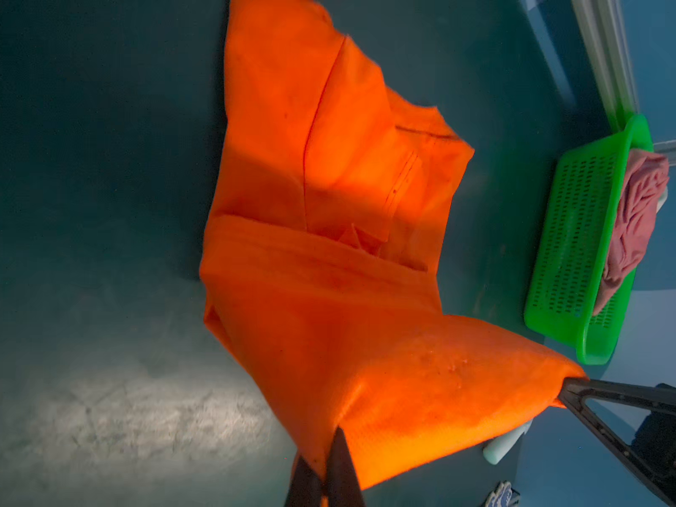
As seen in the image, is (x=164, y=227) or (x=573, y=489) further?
(x=573, y=489)

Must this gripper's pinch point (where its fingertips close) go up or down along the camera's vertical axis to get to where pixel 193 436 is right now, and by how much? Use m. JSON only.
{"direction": "down", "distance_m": 0.066}

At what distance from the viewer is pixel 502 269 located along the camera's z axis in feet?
1.545

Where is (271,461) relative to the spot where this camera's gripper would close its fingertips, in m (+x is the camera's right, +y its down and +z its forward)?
(-0.051, 0.111, 0.140)

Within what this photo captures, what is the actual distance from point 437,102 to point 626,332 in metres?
0.638

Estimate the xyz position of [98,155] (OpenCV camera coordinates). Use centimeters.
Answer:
(-13.0, -4.9, 14.8)

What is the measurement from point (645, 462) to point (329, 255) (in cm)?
24.6

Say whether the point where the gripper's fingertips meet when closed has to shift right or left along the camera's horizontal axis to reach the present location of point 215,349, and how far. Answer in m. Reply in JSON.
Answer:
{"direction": "left", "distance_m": 0.082}

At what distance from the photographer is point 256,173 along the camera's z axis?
0.615 ft

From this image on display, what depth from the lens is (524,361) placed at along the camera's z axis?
183 mm

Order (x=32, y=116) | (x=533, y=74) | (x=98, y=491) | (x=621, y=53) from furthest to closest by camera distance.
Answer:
1. (x=533, y=74)
2. (x=621, y=53)
3. (x=98, y=491)
4. (x=32, y=116)

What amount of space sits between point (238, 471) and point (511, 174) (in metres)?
0.504

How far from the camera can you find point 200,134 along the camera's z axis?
179 millimetres

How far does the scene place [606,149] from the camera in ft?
1.570

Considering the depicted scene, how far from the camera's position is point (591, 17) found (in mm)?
368

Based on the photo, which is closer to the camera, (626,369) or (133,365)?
(133,365)

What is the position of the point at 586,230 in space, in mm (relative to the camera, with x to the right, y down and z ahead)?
(390, -32, 473)

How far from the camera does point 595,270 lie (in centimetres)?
44.6

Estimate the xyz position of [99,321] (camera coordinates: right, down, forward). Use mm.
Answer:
(-137, 37, 151)

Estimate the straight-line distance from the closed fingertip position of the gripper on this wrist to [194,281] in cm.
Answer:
13.4

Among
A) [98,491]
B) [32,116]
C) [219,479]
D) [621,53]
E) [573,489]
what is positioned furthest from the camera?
[573,489]

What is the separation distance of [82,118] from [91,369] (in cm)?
12.8

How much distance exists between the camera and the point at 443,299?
372 millimetres

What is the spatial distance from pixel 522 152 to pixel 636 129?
0.586 feet

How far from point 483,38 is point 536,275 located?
0.365 m

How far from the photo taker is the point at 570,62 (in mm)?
500

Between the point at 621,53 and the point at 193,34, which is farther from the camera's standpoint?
the point at 621,53
